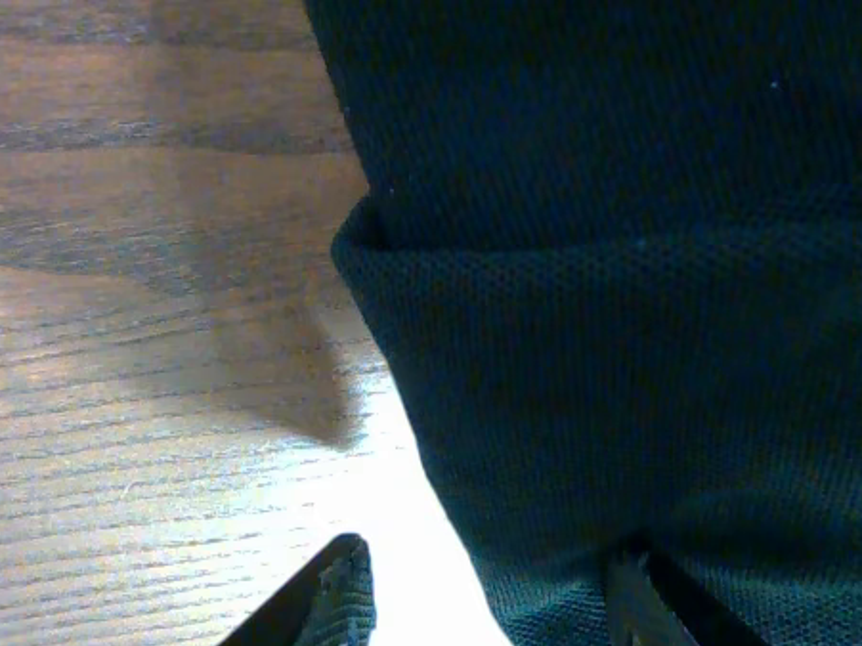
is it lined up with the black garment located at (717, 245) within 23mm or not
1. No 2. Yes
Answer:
1. No
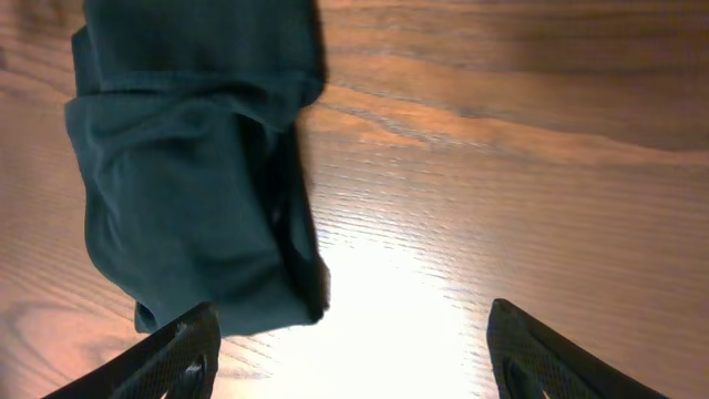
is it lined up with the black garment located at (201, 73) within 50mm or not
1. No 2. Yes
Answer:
1. No
